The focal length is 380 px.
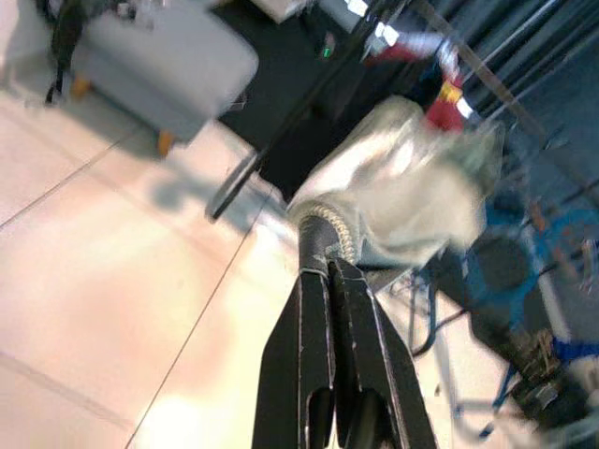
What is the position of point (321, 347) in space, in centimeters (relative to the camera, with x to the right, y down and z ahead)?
(0.4, 2.4, 7.2)

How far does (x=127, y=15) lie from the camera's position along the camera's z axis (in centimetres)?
105.4

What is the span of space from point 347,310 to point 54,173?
117.6 cm

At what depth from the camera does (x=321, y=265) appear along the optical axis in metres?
0.103

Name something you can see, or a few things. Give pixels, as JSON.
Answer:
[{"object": "grey stool", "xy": [153, 61]}]

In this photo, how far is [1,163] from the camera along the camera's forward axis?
95.2 centimetres

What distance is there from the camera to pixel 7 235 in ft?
2.927

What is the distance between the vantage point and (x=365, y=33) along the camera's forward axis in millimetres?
988

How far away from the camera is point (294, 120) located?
110.0 cm

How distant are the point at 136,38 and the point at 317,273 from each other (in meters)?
1.173

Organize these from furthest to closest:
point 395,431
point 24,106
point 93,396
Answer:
point 24,106, point 93,396, point 395,431

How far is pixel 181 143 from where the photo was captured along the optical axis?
115.4 cm

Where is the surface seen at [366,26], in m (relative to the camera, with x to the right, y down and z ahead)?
(0.167, -0.508, 0.977)

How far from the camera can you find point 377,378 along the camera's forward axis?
0.068 metres

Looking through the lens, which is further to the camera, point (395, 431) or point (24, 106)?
point (24, 106)

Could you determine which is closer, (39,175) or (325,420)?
(325,420)

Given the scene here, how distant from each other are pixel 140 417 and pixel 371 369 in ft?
3.299
